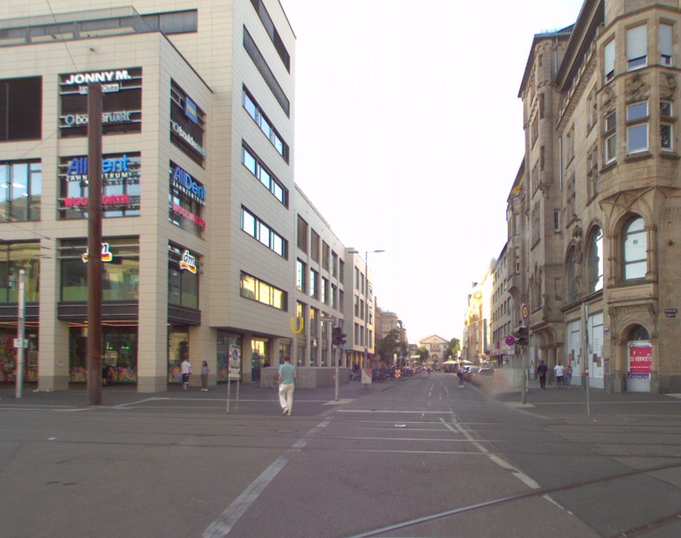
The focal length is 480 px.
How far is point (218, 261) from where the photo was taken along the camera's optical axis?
31211 mm

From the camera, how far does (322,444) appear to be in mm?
9415

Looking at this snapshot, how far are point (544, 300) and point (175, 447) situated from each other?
95.4 ft

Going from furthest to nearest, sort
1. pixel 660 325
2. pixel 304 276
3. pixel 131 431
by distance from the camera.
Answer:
pixel 304 276, pixel 660 325, pixel 131 431

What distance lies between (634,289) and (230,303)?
22.4 m

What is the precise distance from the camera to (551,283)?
106 ft

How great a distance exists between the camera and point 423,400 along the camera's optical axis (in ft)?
71.6

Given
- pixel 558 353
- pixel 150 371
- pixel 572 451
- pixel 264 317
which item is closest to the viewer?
pixel 572 451

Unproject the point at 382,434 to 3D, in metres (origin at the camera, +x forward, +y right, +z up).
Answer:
(10.75, 0.99, -3.83)

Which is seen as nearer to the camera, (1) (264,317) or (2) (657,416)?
(2) (657,416)

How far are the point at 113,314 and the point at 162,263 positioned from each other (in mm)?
3702

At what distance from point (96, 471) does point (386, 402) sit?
15.1 meters

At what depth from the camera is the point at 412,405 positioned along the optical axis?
19.1 meters

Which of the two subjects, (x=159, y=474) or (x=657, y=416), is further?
(x=657, y=416)

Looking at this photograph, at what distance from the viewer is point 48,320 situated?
2642 centimetres

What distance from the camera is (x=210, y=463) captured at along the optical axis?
24.4 feet

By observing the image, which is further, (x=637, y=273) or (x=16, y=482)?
(x=637, y=273)

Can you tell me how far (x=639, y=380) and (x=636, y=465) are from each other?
55.2 ft

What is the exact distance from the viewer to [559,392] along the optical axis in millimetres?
26625

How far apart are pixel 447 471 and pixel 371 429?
5272 mm

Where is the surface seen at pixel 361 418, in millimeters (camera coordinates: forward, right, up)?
(14025, 658, -4494)

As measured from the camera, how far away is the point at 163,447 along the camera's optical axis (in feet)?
29.9

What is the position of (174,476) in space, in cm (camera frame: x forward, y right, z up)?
(653, -234, -289)
